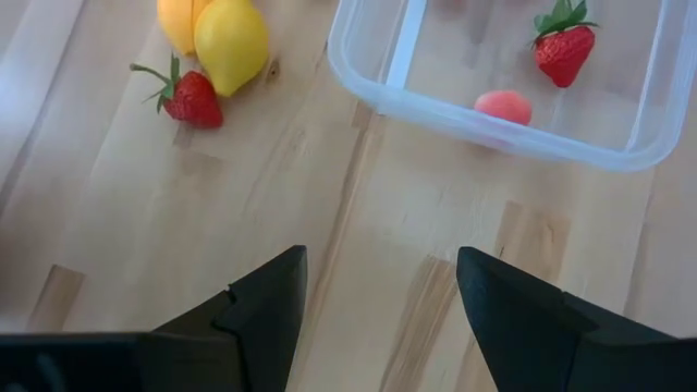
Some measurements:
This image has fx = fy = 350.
Moving the small strawberry at pixel column 187, row 98 the greatest distance sideways to touch a side border, which border, right or left, would it touch? Return JSON. Answer: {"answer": "right"}
If the gripper must move away from the small strawberry at pixel column 187, row 98, should it shift right or left in this view? Return JSON. Answer: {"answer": "right"}
To approach the lemon at pixel column 231, row 34 from its side facing away from the gripper, should you come in from the left or right, in the camera's view? Return JSON. Answer: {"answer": "left"}
With columns numbered from the left edge, is the column shift that would bring the lemon at pixel column 231, row 34 to the centre negative or positive? Return JSON. Answer: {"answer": "positive"}
